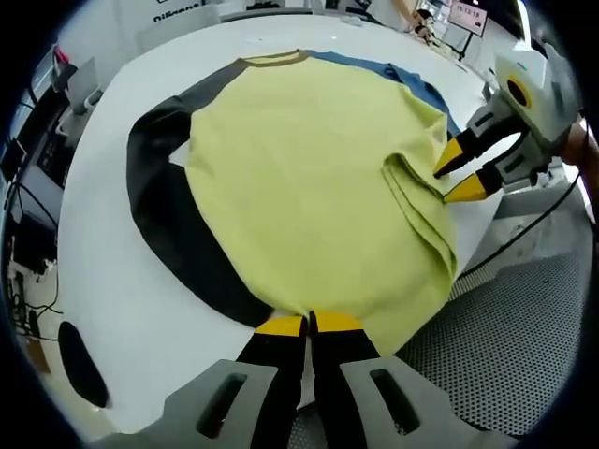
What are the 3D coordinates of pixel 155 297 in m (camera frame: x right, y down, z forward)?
(-0.116, 0.058, 0.115)

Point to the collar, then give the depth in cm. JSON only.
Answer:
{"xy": [276, 58], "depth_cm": 25.8}

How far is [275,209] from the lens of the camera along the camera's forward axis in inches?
5.70

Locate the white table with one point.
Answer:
(123,310)

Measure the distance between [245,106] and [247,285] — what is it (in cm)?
19.3

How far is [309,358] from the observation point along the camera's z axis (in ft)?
0.366

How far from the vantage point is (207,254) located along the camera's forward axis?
12.2 centimetres

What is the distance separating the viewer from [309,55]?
27.1 cm

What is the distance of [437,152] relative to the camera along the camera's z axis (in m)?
0.190

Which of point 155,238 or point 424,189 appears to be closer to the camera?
point 155,238

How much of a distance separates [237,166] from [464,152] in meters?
0.217

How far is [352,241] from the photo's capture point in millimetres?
141

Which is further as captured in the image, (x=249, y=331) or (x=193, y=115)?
(x=193, y=115)

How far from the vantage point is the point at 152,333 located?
104mm

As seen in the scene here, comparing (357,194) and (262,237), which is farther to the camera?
(357,194)

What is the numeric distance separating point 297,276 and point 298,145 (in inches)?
4.57

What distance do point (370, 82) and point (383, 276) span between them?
293mm

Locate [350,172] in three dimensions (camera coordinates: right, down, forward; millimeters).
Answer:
(41, -45, 166)

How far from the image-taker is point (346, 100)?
21.4cm
